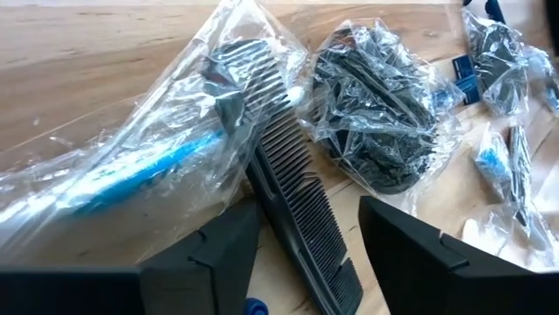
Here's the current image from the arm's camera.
Seen from the camera, of the spot at (320, 186) and the spot at (106, 31) the further one is the spot at (320, 186).
The segment joining the spot at (70, 208) and the spot at (185, 126) has a length of 1.4 inches.
The straight-line distance between the spot at (181, 234) and the spot at (115, 232) is 0.7 inches.
The distance from the camera to the spot at (181, 234) is 3.3 inches.
Between the spot at (115, 232) and the spot at (366, 37), the more distant from the lens is the spot at (366, 37).
The z-distance from the camera to the spot at (70, 208) is 2.7 inches.
